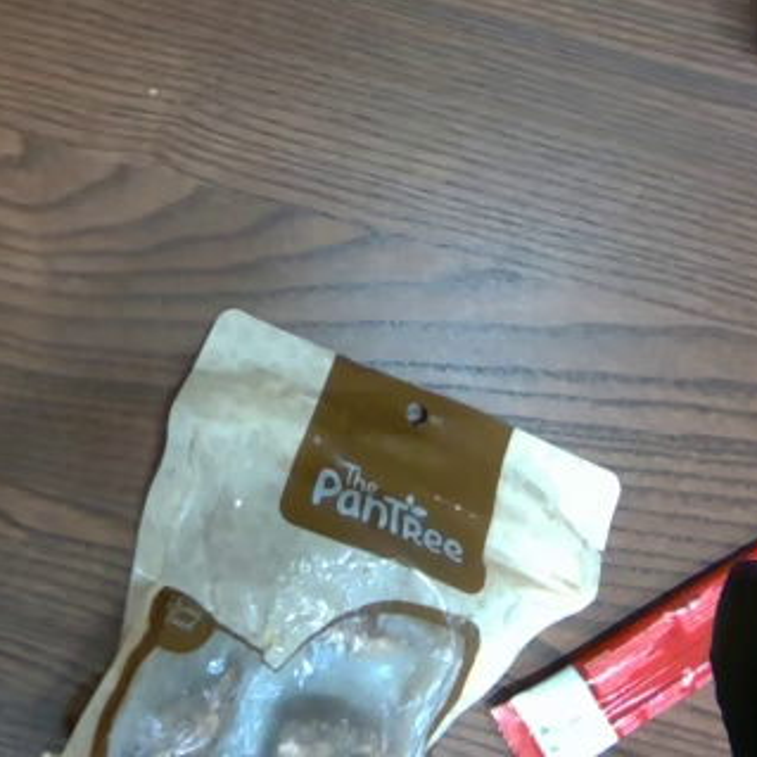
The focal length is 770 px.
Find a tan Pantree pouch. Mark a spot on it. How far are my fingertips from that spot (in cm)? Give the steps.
Where the fingertips would meet: at (289, 605), depth ≈ 9.5 cm
Tan Pantree pouch: at (371, 542), depth ≈ 24.5 cm
Ahead = object depth − fingertip depth = 24.5 − 9.5 = 15.0 cm
Right of the fingertips ≈ 2.5 cm
Down from the fingertips ≈ 3.3 cm
Total distance = √(ahead² + right² + down²) = √(15.0² + 2.5² + 3.3²) = 15.6 cm
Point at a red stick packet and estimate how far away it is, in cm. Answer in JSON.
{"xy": [639, 670], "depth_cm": 26.6}
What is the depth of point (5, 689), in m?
0.27
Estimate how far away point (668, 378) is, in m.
0.28
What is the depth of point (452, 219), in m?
0.29
